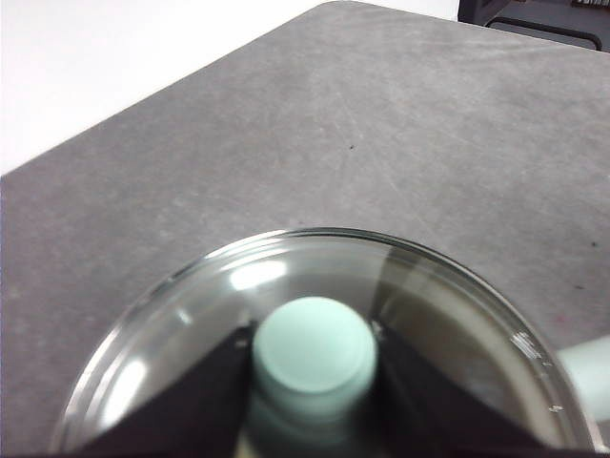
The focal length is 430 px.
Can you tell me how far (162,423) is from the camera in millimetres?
74

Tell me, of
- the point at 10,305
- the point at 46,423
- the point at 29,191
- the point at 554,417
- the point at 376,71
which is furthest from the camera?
the point at 376,71

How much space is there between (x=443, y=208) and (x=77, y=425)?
33.8 centimetres

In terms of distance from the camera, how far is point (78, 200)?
1.421 ft

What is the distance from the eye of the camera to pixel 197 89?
0.576m

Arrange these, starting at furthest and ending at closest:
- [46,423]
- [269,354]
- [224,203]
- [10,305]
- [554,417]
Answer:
[224,203], [10,305], [46,423], [554,417], [269,354]

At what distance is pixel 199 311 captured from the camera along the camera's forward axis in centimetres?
17.6

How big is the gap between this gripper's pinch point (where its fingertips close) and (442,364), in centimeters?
6.5

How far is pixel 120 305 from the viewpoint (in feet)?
1.124

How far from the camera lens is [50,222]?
0.413m

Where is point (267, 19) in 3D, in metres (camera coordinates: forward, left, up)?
(0.682, 0.071, 0.329)

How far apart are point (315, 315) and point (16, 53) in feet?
1.568

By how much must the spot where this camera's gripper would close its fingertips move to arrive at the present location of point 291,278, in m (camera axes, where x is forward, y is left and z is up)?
(0.066, 0.010, 0.008)

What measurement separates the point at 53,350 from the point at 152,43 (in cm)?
39.5

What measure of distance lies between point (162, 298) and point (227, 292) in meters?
0.025

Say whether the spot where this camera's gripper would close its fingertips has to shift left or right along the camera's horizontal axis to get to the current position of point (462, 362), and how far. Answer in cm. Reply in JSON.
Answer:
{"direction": "right", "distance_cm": 5.5}

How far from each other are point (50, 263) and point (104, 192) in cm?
9.4

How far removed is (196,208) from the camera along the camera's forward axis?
1.369 ft

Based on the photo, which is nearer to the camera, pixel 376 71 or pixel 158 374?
pixel 158 374

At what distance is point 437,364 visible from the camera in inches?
6.38

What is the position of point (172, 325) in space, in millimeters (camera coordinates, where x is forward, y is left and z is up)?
(170, 55, -38)

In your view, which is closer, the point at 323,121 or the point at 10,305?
the point at 10,305

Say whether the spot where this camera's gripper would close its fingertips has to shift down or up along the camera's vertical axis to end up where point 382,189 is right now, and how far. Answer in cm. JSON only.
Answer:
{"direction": "up", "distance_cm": 6.9}

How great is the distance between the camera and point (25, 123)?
468mm

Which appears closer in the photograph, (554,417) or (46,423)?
(554,417)

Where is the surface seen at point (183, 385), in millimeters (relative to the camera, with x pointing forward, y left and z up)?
(86, 26, -31)

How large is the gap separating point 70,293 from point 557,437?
0.350 meters
